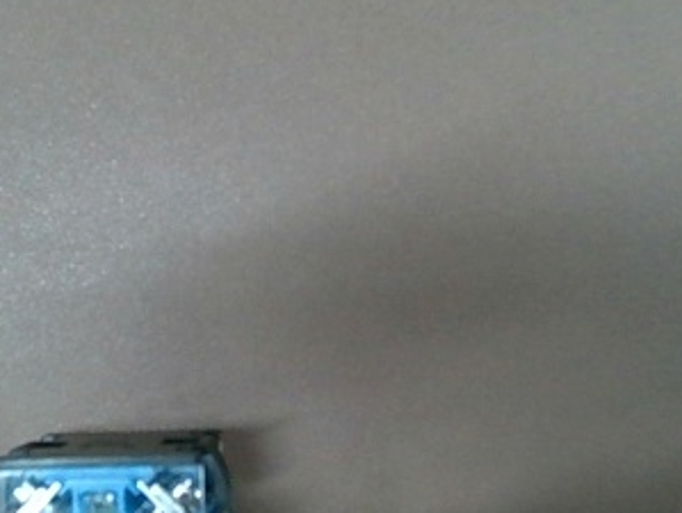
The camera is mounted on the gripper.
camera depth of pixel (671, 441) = 6.3 inches
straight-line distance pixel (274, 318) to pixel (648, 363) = 2.6 inches
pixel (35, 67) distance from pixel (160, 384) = 2.5 inches
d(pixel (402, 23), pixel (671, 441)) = 3.4 inches
